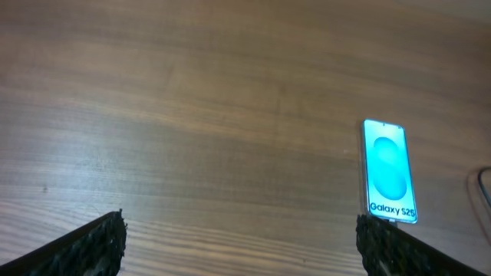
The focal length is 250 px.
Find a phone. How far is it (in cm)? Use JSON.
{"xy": [391, 202], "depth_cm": 33.5}
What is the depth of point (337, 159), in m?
0.355
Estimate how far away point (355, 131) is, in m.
0.381
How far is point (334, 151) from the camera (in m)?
0.359
